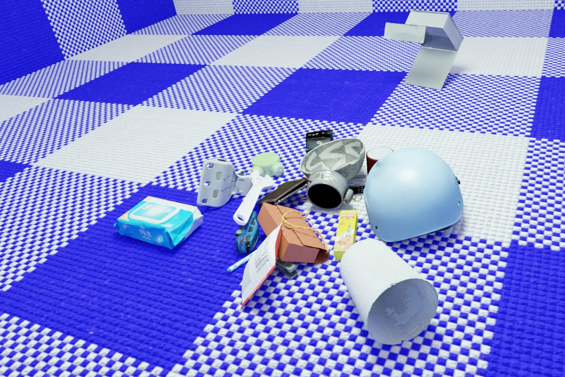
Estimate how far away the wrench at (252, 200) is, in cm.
115.9
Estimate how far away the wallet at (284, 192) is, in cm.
121.2
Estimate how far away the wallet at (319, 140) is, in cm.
147.2
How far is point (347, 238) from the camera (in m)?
1.06
